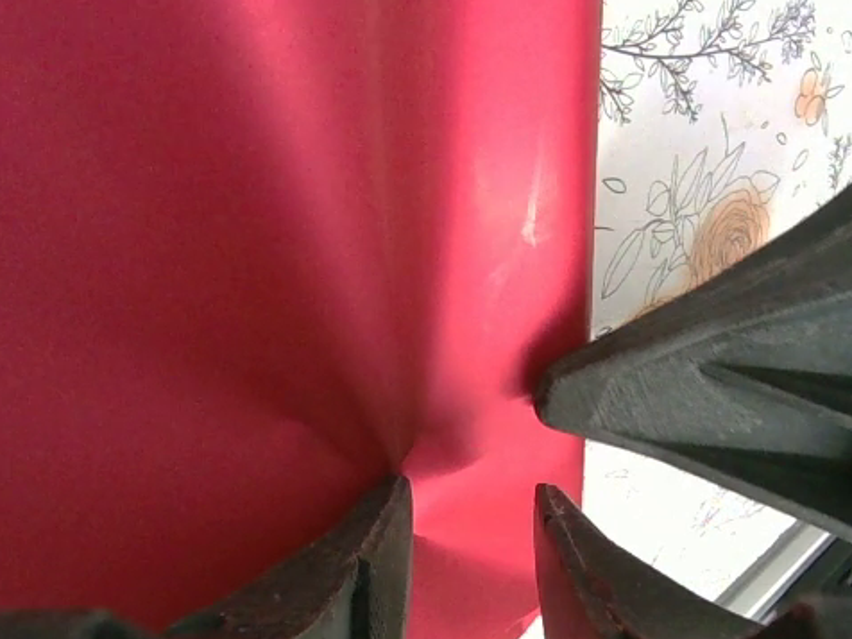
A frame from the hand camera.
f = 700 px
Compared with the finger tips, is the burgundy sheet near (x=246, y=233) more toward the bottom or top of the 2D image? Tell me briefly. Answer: The burgundy sheet near (x=246, y=233) is closer to the top edge than the finger tips.
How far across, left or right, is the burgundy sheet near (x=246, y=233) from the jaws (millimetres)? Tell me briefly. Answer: About 36 mm left, I think.
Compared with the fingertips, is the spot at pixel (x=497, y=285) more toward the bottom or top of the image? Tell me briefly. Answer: The spot at pixel (x=497, y=285) is closer to the top edge than the fingertips.
